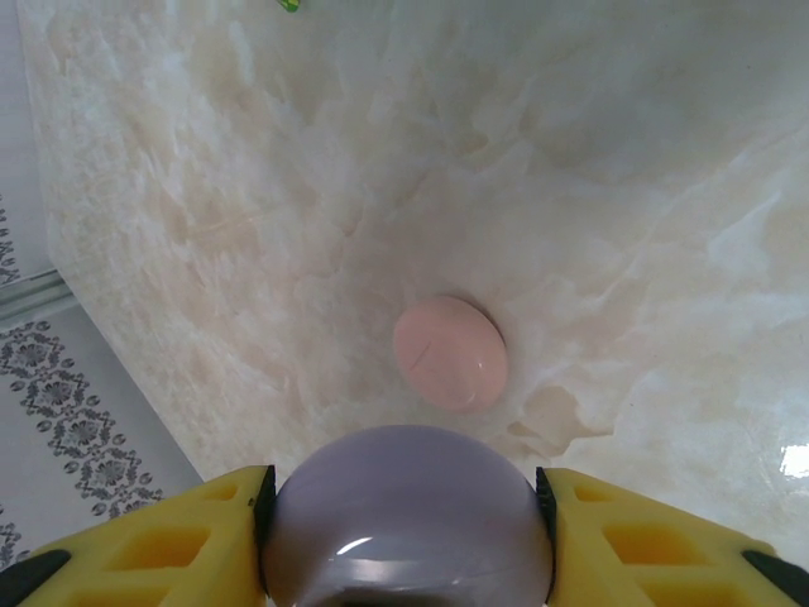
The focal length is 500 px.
Would you mind estimating how wide the pink case is? In centimeters, please. Answer: 4.9 centimeters.
